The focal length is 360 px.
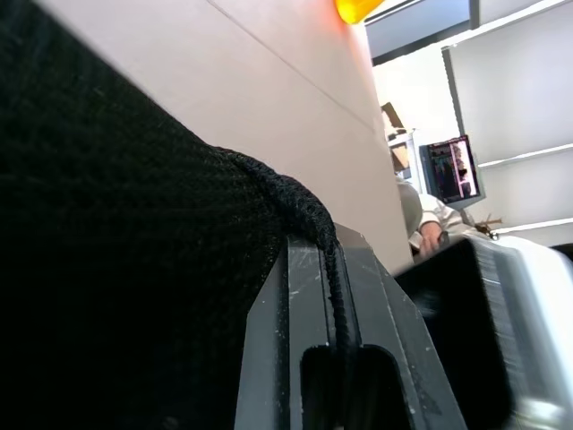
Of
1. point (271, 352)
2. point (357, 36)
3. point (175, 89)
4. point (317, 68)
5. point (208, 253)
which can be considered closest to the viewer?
point (271, 352)

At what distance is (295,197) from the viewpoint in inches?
3.34

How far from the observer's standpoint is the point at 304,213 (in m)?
0.081

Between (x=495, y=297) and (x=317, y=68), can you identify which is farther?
(x=317, y=68)

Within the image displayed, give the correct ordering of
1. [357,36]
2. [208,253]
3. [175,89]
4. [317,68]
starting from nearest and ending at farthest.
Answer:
[208,253] < [175,89] < [317,68] < [357,36]

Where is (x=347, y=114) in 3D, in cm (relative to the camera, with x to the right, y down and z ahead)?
(8.4, -14.3, 49.0)

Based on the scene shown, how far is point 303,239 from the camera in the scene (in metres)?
0.077

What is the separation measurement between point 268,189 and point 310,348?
0.148 feet

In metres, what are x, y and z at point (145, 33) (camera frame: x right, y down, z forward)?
(-0.075, -0.097, 0.185)

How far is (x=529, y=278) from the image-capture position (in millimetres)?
74

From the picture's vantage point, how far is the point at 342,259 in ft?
0.235

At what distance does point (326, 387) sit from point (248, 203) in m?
0.049

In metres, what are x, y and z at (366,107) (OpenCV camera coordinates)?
(0.136, -0.188, 0.600)

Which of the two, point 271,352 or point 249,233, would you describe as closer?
point 271,352

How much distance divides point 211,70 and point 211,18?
45 mm

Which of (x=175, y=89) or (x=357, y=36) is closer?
(x=175, y=89)

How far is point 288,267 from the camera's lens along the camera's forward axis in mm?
69

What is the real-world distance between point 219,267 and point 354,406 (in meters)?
0.041

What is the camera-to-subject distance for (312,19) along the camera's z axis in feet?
1.442

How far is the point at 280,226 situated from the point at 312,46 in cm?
39.7

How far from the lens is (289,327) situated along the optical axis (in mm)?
58

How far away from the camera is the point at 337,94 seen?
1.542 feet

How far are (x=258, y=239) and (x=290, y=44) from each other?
0.328 meters
